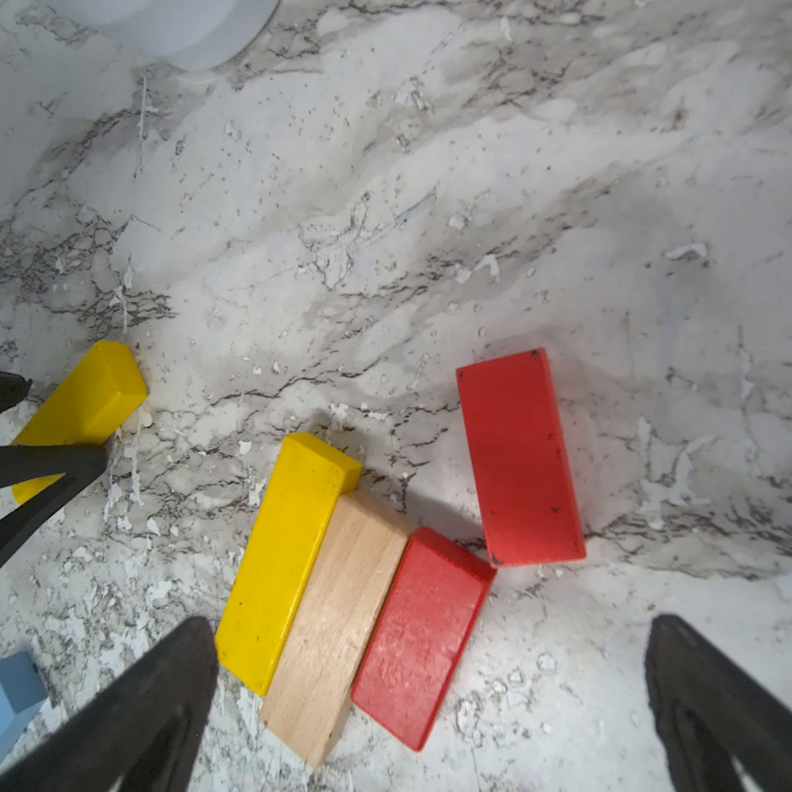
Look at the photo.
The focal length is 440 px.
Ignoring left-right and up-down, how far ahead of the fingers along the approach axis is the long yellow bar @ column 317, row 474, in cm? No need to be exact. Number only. 7
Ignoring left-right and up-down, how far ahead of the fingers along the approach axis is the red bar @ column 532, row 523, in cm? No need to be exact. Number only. 4
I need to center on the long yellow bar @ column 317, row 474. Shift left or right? left
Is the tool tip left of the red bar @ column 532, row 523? yes
